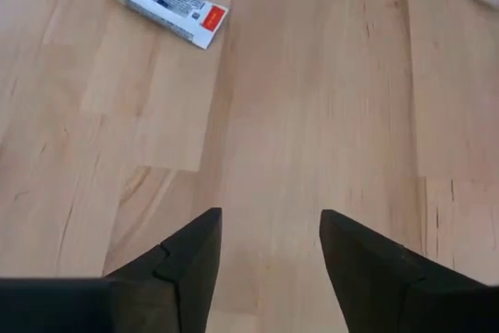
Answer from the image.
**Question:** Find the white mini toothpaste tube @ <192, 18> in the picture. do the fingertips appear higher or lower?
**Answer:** lower

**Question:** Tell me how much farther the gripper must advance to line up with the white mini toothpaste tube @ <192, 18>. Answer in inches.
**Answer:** 5.9 inches

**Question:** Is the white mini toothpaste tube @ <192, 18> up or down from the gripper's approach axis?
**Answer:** up

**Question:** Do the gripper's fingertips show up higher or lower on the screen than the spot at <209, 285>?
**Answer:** higher

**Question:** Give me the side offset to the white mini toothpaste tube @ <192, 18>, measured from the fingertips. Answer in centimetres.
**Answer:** left by 5.3 centimetres

